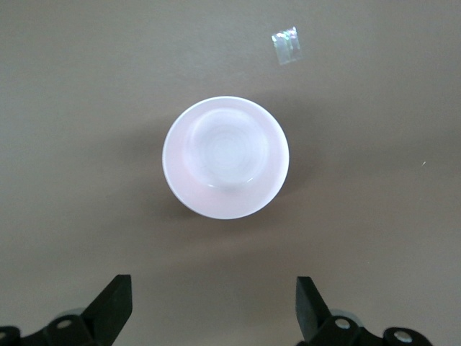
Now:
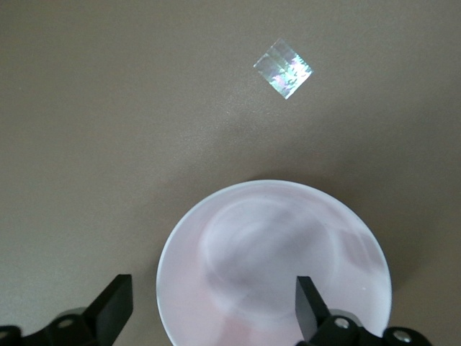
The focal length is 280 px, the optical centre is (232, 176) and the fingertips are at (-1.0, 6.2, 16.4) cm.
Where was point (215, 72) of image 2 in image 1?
[248, 25]
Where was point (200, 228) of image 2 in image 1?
[196, 116]
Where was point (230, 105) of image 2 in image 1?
[247, 50]
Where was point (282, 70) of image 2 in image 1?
[286, 47]
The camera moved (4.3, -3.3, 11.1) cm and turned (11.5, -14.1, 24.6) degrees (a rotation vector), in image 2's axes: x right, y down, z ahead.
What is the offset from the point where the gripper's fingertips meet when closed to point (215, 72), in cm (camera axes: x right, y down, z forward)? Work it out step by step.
Match in image 1: (248, 25)
Lens distortion: small
Without the rotation = (248, 25) rotated by (-11.5, 14.1, -24.6) degrees = (263, 81)
Disparity in x = 263 - 215 = 48 px
Pixels from centre = 263 - 232 = 31 px
Depth = (focal length * move right - pixels from centre * move ahead) / disparity = (280 * 4.3 - 31 * 11.1) / 48 = (1204 - 344.1) / 48 = 859.9 / 48 = 17.9 cm
Right of the camera = (x - centre x) * depth / focal length = (215 - 232) * 17.9 / 280 = -1.1 cm
Down from the camera = (y - centre y) * depth / focal length = (72 - 176) * 17.9 / 280 = -6.6 cm
From the fingertips = (right, down, depth) - fingertips = (-1.1, -6.6, 17.9) - (-1.0, 6.2, 16.4) = (-0.1, -12.8, 1.5) cm
Between the fingers? no
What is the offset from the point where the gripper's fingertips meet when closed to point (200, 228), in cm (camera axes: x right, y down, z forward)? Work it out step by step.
Match in image 1: (196, 116)
Lens distortion: small
Without the rotation = (196, 116) rotated by (-11.5, 14.1, -24.6) degrees = (254, 177)
Disparity in x = 254 - 200 = 54 px
Pixels from centre = 254 - 232 = 22 px
Depth = (focal length * move right - pixels from centre * move ahead) / disparity = (280 * 4.3 - 22 * 11.1) / 54 = (1204 - 244.2) / 54 = 959.8 / 54 = 17.8 cm
Right of the camera = (x - centre x) * depth / focal length = (200 - 232) * 17.8 / 280 = -2.0 cm
Down from the camera = (y - centre y) * depth / focal length = (228 - 176) * 17.8 / 280 = 3.3 cm
From the fingertips = (right, down, depth) - fingertips = (-2.0, 3.3, 17.8) - (-1.0, 6.2, 16.4) = (-1.0, -2.9, 1.4) cm
Between the fingers? no
